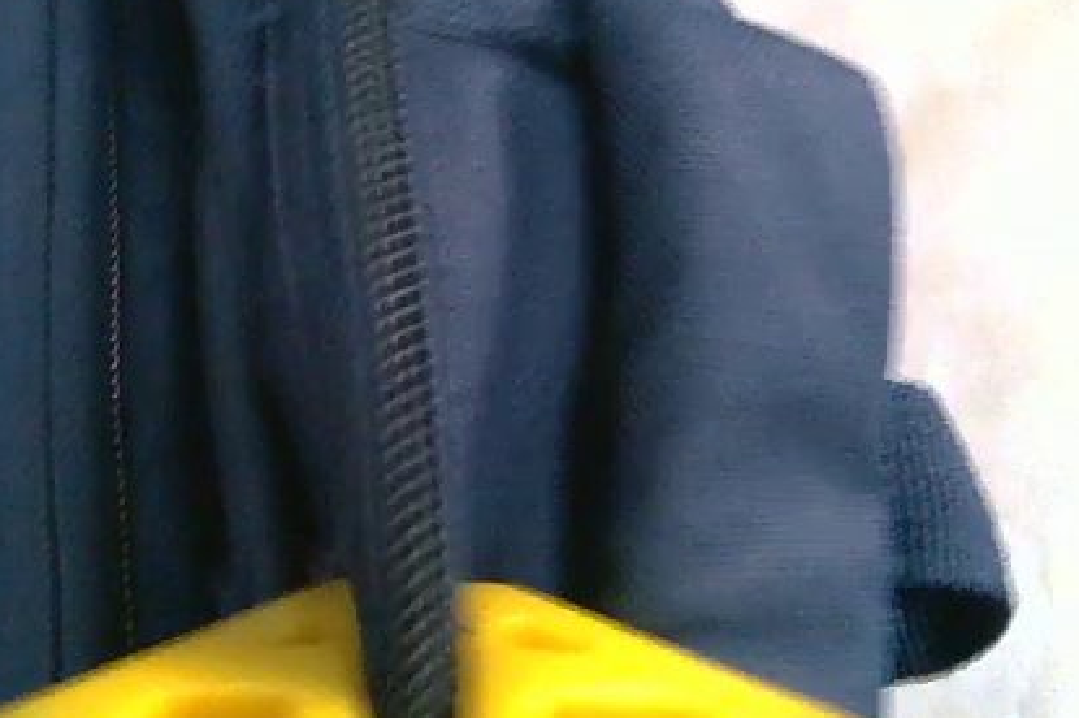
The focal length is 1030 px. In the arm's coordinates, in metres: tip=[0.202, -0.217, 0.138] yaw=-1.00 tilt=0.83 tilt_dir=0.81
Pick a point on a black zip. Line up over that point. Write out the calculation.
Black zip: pixel (404, 573)
Spot straight below the gripper: (420, 637)
Error right in the image ≈ 0.004 m
Error up in the image ≈ 0.005 m
Image right, in the arm's axes = (cos(yaw), sin(yaw)) = (cos(-1.00), sin(-1.00)) = (0.540, -0.841)
Image up, in the arm's axes = (-sin(yaw), cos(yaw)) = (0.841, 0.540)
Move = error right × image right + error up × image up = 0.004 × (0.540, -0.841) + 0.005 × (0.841, 0.540) = (0.006, -0.001) m
Goal = tip + move = (0.202, -0.217) + (0.006, -0.001) = (0.208, -0.218) m
Distance to move = √(0.006² + (-0.001)²) = 0.006 m
Lined up before the move (within 0.02 m)? 0.006 < 0.02, so yes
